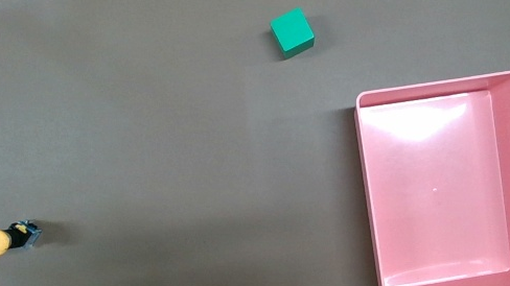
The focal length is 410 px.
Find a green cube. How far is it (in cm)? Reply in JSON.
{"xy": [290, 28], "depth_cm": 58.3}
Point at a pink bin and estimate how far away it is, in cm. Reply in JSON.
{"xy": [450, 149], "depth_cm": 64.5}
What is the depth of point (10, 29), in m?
0.617
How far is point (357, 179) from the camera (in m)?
0.646
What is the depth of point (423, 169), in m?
0.646
